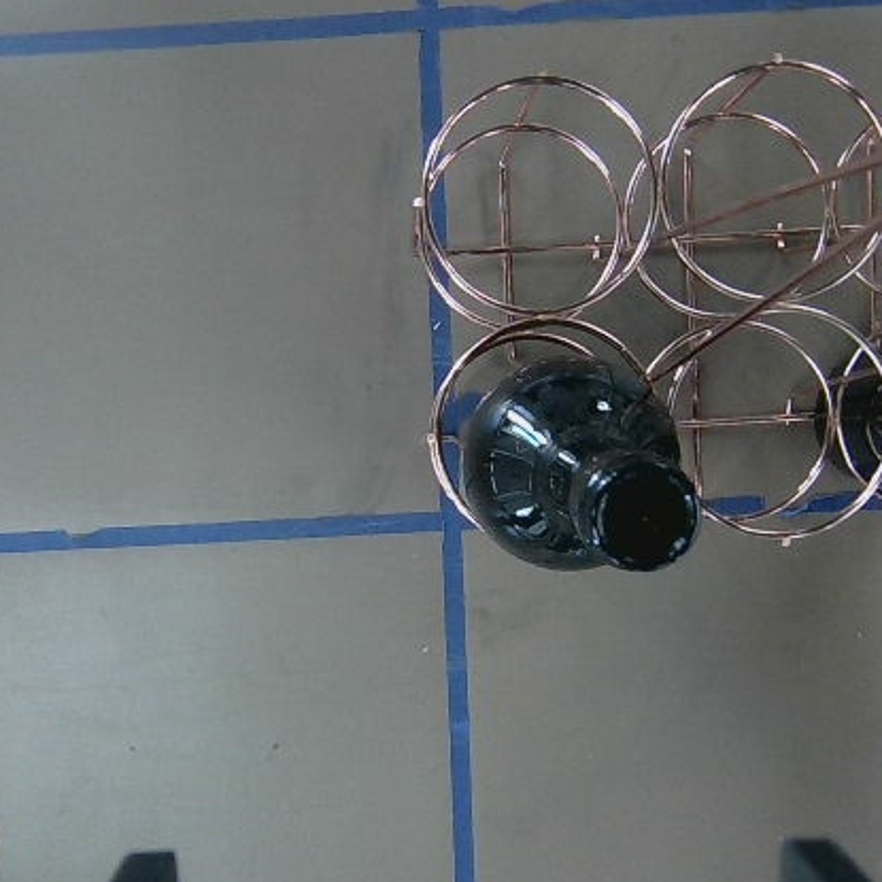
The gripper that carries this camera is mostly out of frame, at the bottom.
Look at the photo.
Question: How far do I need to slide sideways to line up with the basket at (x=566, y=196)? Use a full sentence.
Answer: The horizontal offset in the image from the tool tip to the basket at (x=566, y=196) is 6.7cm right.

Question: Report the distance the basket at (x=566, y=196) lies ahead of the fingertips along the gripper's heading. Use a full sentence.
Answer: Along the gripper's pointing direction, the basket at (x=566, y=196) lies ahead of the fingertips by 33.0cm.

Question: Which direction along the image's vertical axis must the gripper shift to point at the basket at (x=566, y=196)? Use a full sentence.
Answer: In the gripper's camera frame, the direction toward the basket at (x=566, y=196) is up.

